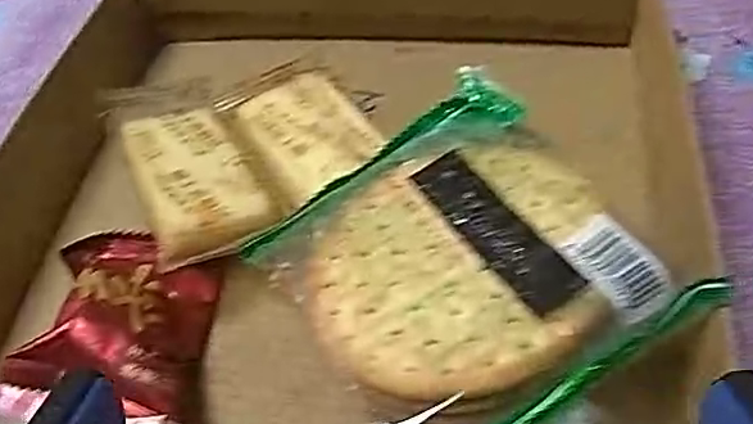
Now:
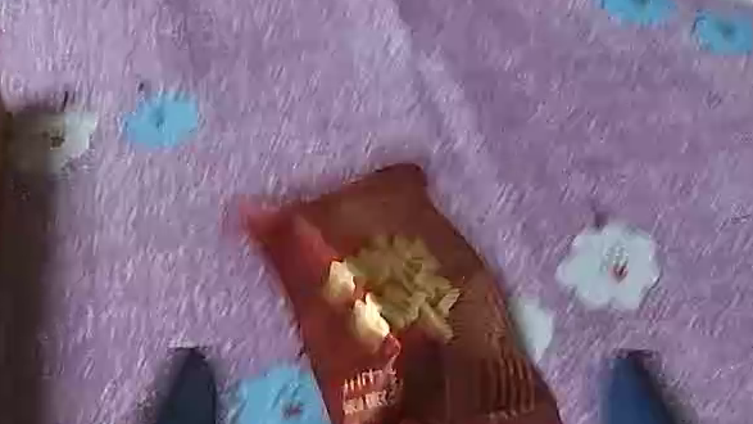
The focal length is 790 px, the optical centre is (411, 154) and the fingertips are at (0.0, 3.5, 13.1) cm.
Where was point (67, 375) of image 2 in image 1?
[731, 214]
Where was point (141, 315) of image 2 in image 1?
out of view
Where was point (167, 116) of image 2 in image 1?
out of view
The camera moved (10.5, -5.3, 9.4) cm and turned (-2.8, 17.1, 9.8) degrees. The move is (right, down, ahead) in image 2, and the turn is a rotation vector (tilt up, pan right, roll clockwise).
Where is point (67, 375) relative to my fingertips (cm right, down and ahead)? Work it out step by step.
Same point in image 1: (731, 214)
Lens distortion: too large to triangulate
Depth by eye ≈ 15.9 cm
Right of the camera ≈ -7.7 cm
Down from the camera ≈ 4.9 cm
Offset = (right, down, depth) - fingertips = (-7.7, 4.9, 15.9) - (0.0, 3.5, 13.1) = (-7.7, 1.4, 2.8) cm
Between the fingers? no
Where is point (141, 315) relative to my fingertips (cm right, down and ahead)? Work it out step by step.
Same point in image 1: out of view, so can't triangulate
Depth by eye ≈ 17.1 cm
Right of the camera ≈ -6.2 cm
Down from the camera ≈ 3.7 cm
Offset = (right, down, depth) - fingertips = (-6.2, 3.7, 17.1) - (0.0, 3.5, 13.1) = (-6.2, 0.2, 4.0) cm
Between the fingers? no
